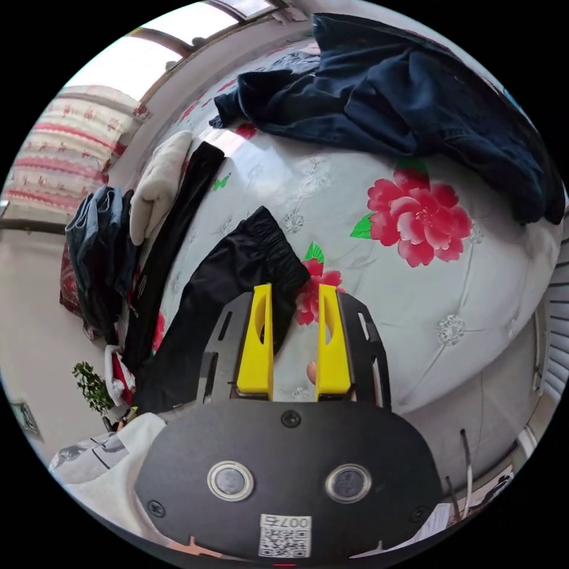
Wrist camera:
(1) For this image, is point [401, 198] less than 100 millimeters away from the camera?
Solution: no
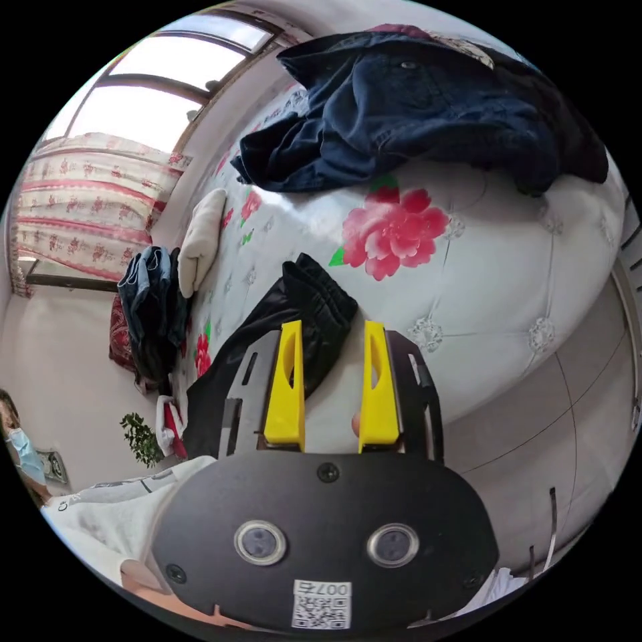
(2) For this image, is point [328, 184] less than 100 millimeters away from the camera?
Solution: no
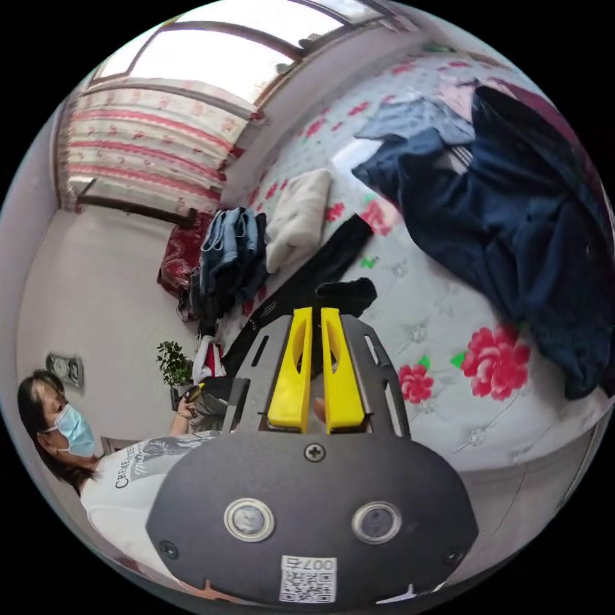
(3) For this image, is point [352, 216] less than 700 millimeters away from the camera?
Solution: yes
